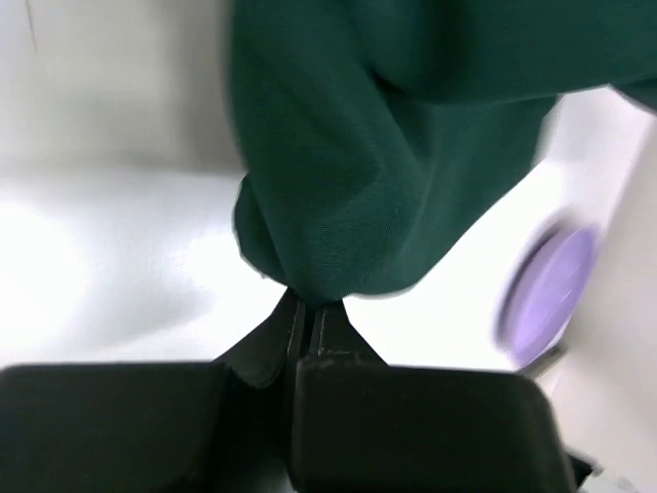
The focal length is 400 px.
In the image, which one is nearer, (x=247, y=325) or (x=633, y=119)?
(x=247, y=325)

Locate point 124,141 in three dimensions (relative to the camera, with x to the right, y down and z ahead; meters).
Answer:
(-0.081, -0.043, 0.159)

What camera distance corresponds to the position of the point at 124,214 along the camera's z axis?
171mm

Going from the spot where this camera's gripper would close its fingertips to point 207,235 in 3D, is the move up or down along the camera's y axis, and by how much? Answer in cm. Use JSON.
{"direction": "up", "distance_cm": 2.4}

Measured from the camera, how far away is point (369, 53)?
16.9 cm

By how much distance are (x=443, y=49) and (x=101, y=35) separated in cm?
13.8

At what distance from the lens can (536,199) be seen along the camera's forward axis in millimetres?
438

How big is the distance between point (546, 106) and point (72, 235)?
353 mm

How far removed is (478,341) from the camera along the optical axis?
48.4 centimetres

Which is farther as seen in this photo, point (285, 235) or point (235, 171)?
point (235, 171)

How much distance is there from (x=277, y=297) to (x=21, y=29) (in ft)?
0.551

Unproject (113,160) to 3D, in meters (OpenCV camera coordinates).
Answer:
(-0.086, -0.036, 0.160)

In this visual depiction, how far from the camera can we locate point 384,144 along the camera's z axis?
144 mm

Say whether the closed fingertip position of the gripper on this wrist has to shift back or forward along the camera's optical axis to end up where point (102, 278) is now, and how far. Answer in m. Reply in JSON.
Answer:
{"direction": "forward", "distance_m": 0.026}

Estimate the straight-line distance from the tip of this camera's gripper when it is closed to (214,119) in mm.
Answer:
91

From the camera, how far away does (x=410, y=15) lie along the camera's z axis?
171 millimetres

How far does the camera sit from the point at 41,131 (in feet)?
0.466

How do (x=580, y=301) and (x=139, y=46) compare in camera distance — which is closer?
(x=139, y=46)

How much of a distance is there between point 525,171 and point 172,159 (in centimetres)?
29.6

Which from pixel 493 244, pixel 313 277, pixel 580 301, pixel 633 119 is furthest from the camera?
pixel 580 301

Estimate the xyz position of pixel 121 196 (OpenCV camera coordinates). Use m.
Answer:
(-0.086, -0.022, 0.167)

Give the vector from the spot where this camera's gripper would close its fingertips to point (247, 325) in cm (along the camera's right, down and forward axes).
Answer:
(-4.2, 2.8, 9.0)

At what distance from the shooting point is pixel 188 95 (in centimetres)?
16.7

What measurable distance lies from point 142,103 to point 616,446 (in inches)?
36.97

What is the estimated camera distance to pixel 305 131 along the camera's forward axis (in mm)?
143

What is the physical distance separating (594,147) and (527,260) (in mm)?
165

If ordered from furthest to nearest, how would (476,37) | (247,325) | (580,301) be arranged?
(580,301) > (247,325) > (476,37)
